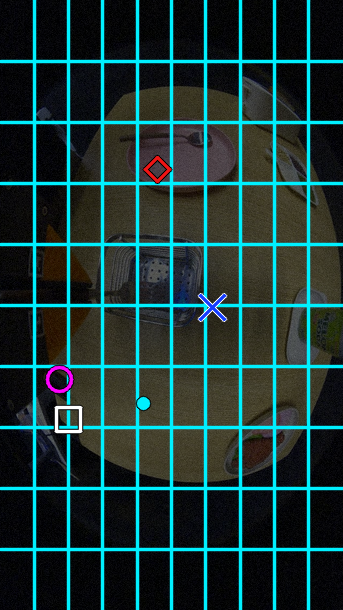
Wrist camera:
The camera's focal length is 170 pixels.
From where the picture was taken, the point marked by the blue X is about 23.6 cm away.
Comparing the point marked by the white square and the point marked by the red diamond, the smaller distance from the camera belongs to the point marked by the red diamond.
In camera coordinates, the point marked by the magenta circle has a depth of 26.3 cm.
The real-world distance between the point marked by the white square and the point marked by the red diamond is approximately 57.5 cm.
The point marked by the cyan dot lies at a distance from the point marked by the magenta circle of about 20.7 cm.
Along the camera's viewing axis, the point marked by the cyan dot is 24.9 cm out.
